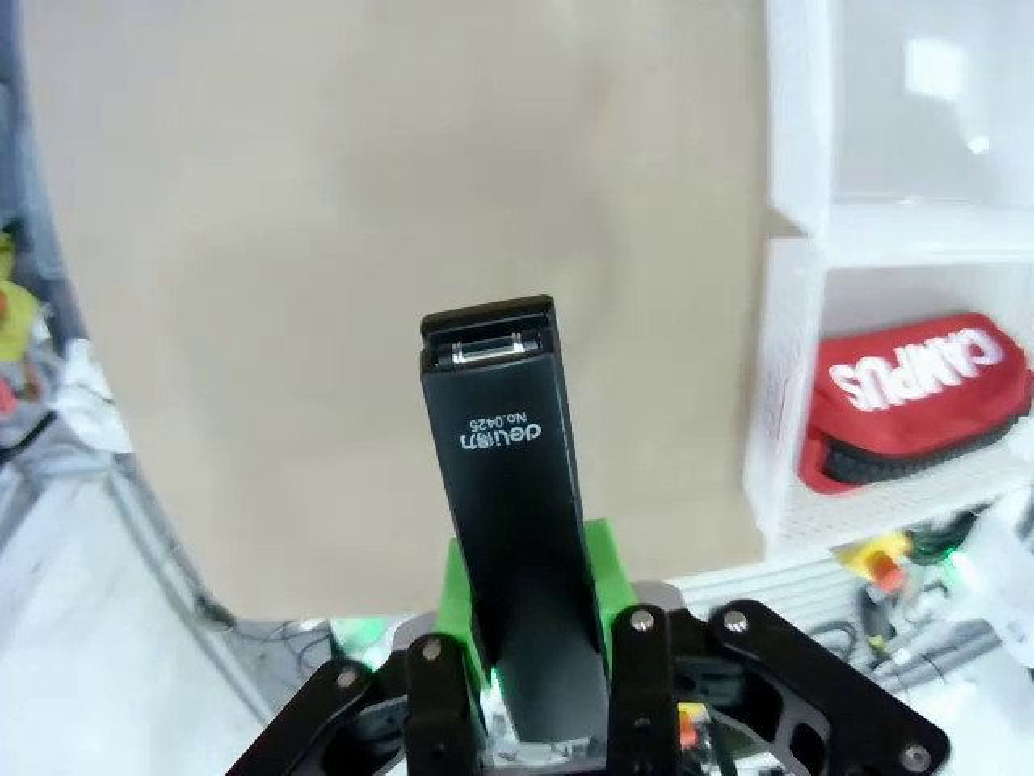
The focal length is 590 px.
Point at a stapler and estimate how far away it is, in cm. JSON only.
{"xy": [504, 469], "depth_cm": 11.7}
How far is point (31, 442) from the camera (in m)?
1.28
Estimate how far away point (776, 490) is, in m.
0.34
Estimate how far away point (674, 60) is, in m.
0.27
